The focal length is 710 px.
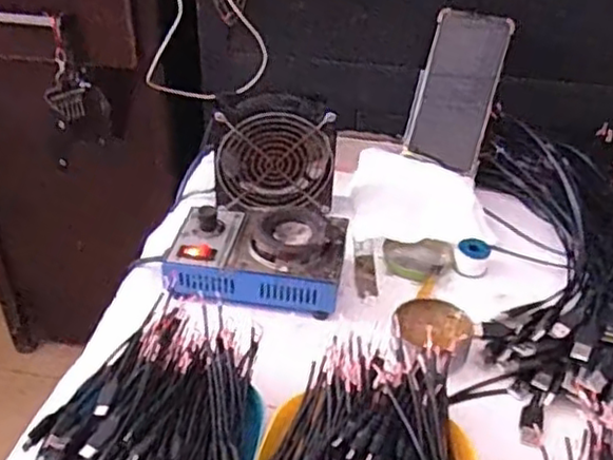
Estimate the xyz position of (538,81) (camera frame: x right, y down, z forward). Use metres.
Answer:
(0.253, -0.162, 0.781)

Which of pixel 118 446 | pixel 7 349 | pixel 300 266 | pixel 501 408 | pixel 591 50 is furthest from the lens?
pixel 7 349

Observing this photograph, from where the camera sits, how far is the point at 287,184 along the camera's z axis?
0.707 meters

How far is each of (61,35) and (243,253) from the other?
0.427 metres

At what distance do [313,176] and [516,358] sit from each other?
27.0cm

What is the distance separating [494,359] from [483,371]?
1.6cm

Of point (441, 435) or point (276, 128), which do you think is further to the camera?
point (276, 128)

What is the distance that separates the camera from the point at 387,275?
2.152ft

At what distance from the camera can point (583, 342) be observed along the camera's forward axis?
0.541 metres

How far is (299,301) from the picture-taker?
591mm

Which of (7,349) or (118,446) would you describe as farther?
(7,349)

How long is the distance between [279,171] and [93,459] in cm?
35.8

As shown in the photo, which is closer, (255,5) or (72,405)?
(72,405)

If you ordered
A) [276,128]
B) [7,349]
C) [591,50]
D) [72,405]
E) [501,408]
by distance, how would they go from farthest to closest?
1. [7,349]
2. [591,50]
3. [276,128]
4. [501,408]
5. [72,405]

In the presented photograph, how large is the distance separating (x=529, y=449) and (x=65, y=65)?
0.664 metres

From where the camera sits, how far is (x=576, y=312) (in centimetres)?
58.1

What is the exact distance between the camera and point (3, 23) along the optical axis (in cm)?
86.6

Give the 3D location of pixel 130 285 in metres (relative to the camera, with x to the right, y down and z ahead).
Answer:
(-0.157, 0.049, 0.627)

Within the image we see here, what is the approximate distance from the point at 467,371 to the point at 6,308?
934 mm

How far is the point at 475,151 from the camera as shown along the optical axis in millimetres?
754

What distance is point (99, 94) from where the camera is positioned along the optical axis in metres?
0.884

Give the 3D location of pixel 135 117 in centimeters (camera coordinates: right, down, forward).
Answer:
(-21.9, -14.4, 90.3)

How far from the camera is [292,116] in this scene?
2.248 ft
